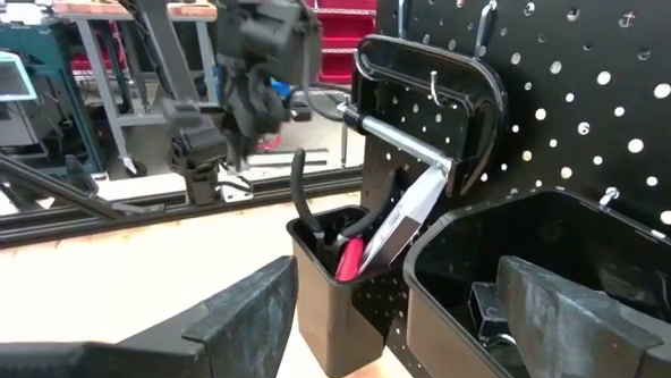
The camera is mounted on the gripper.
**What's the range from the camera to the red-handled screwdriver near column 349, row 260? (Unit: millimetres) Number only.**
321

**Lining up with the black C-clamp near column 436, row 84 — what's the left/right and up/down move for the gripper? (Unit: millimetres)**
right: 36, then up: 46

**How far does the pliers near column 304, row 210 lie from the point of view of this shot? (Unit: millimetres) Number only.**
330

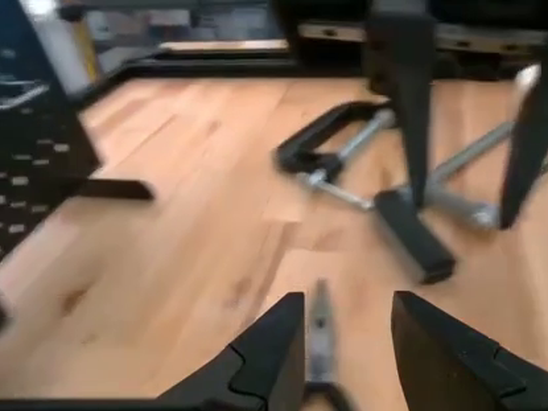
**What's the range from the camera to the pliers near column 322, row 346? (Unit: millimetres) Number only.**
250

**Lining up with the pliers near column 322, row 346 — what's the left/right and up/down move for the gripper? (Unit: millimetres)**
left: 4, then down: 87

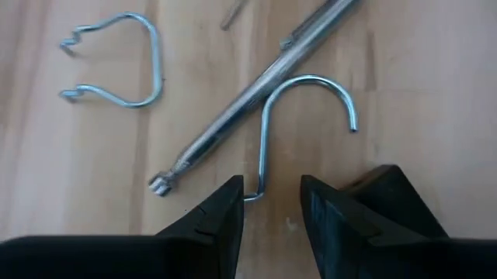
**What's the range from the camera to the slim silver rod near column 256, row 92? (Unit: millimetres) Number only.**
112

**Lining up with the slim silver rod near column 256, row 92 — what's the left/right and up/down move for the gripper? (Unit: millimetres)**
left: 8, then up: 37

